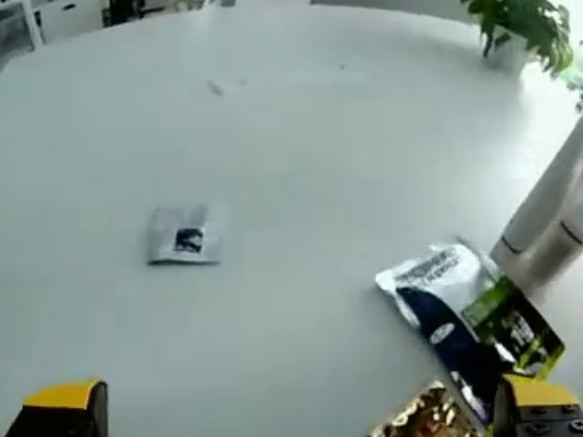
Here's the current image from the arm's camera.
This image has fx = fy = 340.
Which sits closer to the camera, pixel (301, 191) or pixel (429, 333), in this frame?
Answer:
pixel (429, 333)
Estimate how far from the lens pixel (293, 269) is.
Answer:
26.1 centimetres
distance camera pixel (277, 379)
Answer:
20.0 centimetres
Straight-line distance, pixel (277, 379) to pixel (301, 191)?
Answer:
17.9 centimetres
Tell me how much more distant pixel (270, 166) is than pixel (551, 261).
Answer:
12.3 centimetres
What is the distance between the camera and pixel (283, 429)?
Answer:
17.8 centimetres
